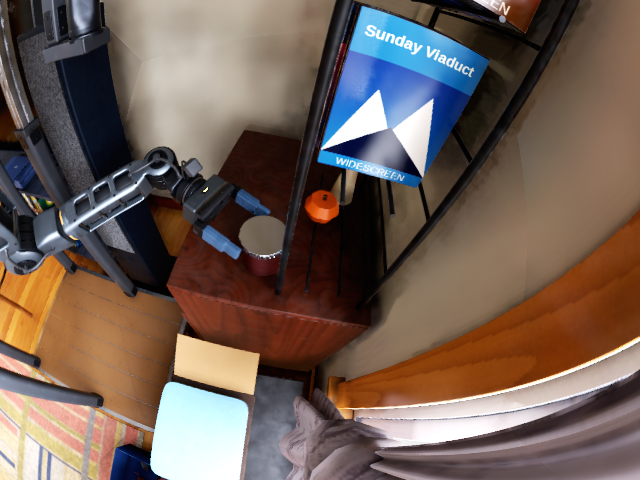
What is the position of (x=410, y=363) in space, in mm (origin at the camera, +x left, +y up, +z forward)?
(-128, -175, 331)

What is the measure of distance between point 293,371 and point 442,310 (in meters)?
0.924

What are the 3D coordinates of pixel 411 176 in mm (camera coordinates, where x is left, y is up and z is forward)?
(-116, 80, 312)

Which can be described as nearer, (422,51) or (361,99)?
(422,51)

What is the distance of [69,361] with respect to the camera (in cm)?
67.0

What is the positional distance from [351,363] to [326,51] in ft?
2.194

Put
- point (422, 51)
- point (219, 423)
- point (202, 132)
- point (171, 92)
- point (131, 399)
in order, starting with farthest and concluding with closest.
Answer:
1. point (202, 132)
2. point (171, 92)
3. point (131, 399)
4. point (219, 423)
5. point (422, 51)

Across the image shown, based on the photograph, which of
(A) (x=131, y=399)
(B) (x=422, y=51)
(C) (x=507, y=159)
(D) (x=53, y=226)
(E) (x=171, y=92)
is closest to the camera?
(B) (x=422, y=51)

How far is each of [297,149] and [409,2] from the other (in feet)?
1.988

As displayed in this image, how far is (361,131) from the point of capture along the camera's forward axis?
27.1 cm

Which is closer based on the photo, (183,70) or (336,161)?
(336,161)

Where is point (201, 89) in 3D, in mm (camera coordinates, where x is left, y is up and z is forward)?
(458, 582, 832)

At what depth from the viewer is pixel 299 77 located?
0.794 m

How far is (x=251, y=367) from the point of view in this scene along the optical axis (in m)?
0.649

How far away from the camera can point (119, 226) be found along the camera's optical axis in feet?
2.309

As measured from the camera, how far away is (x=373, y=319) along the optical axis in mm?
567

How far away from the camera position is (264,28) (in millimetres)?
649

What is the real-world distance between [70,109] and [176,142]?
27.74 inches

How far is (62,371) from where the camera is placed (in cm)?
63.1

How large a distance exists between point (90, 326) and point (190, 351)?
0.659m

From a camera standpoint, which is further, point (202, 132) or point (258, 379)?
point (202, 132)

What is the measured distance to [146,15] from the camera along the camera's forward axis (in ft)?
1.812

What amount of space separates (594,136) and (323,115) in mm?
289
